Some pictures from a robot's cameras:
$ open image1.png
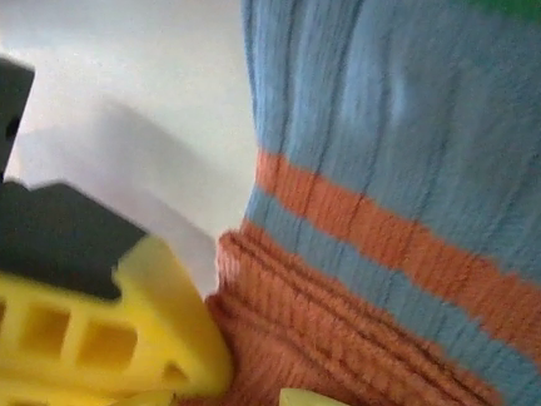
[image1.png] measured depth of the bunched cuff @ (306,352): 10.0 centimetres
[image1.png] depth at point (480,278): 8.0 centimetres
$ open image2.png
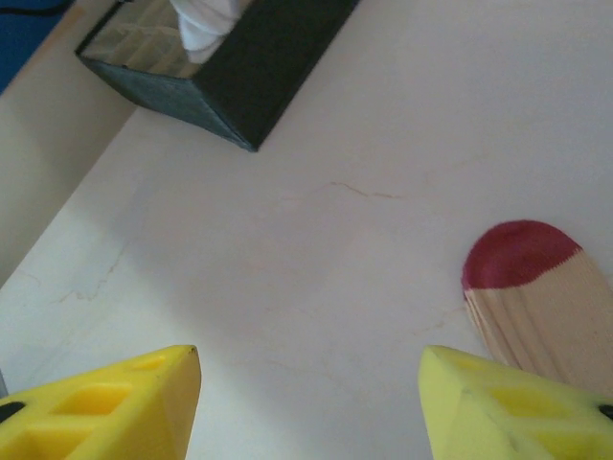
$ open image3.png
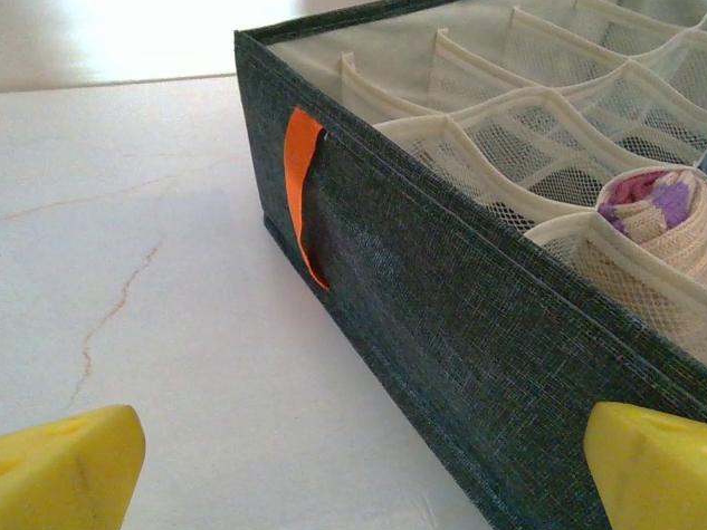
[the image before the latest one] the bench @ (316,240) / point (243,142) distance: 14.8 centimetres
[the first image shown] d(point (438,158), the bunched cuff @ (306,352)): 4.6 centimetres
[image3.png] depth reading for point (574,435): 10.9 centimetres
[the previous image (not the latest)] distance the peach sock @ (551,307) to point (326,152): 23.0 centimetres
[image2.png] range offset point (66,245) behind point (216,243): 13.7 centimetres
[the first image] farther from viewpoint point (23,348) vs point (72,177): point (72,177)
